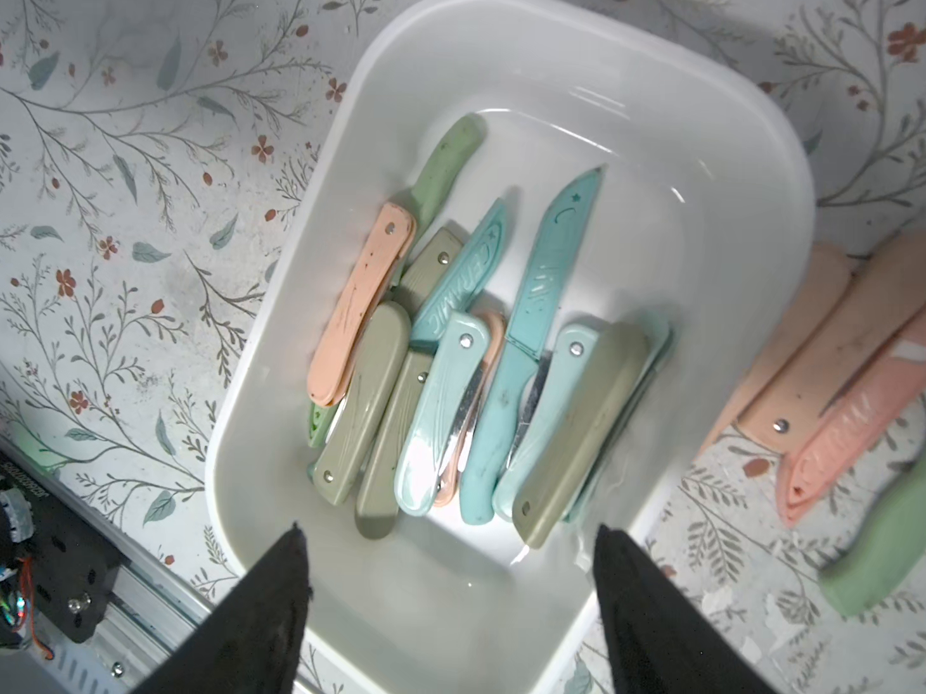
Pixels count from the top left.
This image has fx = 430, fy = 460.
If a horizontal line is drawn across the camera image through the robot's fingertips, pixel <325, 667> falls below it.
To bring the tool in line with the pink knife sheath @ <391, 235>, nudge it left.
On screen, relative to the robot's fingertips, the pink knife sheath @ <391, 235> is higher.
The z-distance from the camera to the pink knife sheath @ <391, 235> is 20.4cm.
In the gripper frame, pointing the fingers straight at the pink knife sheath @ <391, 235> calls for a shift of 3.4cm to the left and 2.7cm up.
